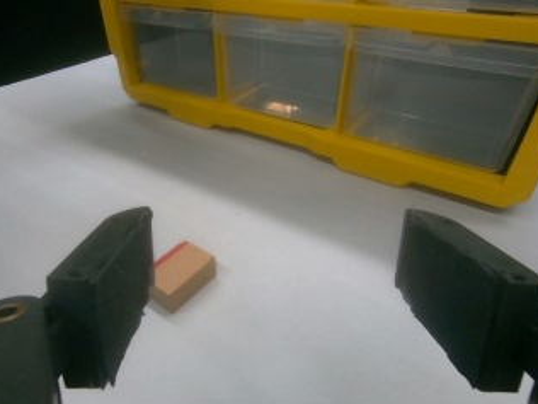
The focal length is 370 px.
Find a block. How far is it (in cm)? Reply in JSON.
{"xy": [181, 275], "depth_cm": 19.2}
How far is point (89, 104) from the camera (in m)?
0.425
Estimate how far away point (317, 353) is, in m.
0.172
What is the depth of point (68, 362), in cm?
6.6
